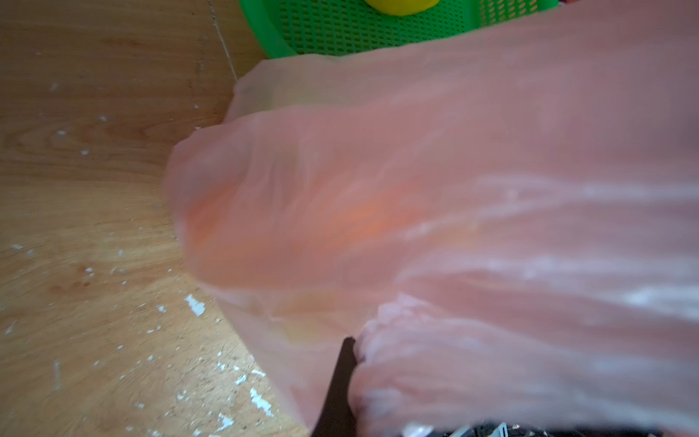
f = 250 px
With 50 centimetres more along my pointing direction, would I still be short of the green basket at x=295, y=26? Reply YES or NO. NO
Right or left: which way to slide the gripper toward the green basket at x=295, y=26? Left.
